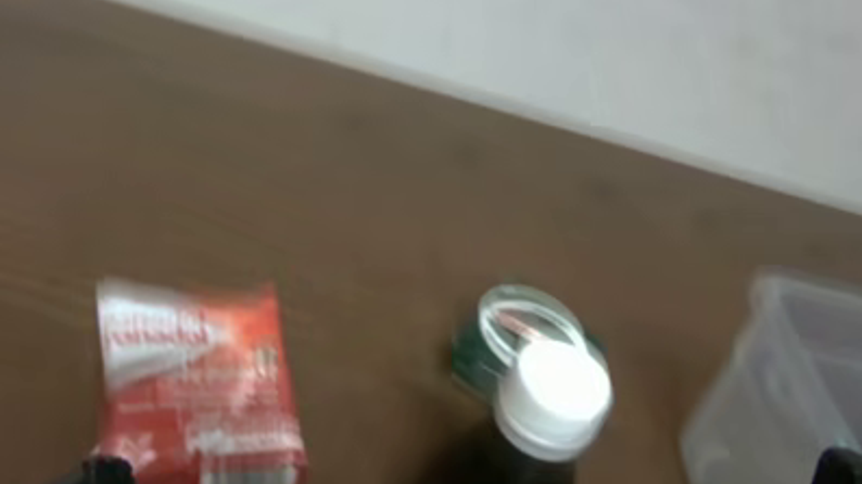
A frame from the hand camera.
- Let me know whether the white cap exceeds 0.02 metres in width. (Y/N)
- Y
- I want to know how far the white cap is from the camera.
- 0.198 metres
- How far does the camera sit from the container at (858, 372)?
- 0.321 metres
